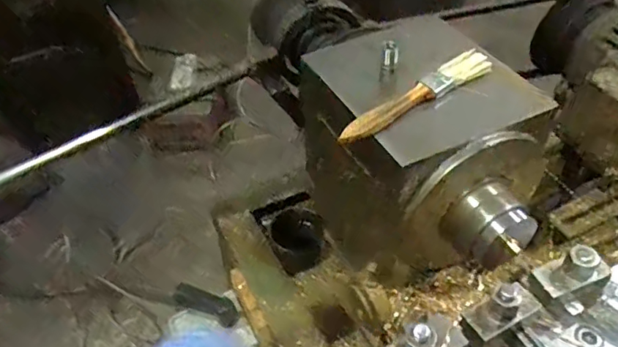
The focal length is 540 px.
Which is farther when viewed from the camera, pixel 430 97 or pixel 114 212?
pixel 114 212

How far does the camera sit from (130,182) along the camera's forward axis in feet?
5.919

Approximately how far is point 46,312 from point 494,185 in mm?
1399

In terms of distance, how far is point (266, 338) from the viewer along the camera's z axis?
640 mm

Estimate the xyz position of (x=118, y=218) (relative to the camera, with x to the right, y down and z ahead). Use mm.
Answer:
(-635, 151, 1799)

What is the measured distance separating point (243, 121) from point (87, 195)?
1.942 ft

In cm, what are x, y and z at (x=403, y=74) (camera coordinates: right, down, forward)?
(8.8, -9.2, 50.1)

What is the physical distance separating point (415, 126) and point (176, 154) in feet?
5.064

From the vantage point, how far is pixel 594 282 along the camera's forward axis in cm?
40.1

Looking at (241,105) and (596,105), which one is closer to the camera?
(596,105)

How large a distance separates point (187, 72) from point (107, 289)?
0.861 m

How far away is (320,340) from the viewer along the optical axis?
63.3 cm

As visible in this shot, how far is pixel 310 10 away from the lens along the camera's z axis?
610mm

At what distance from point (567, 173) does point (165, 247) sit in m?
1.292

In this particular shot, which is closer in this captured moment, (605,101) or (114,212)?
(605,101)

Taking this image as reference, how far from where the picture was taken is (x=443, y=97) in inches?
17.97

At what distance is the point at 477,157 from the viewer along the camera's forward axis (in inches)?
16.57

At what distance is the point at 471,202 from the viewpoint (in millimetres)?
442

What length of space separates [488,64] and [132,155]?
4.960 feet

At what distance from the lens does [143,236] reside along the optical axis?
1.682m

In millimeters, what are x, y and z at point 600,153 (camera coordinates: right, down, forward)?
(337, -23, 621)

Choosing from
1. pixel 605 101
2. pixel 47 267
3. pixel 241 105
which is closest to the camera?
pixel 605 101

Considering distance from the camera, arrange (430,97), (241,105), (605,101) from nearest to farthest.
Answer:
(430,97) < (605,101) < (241,105)
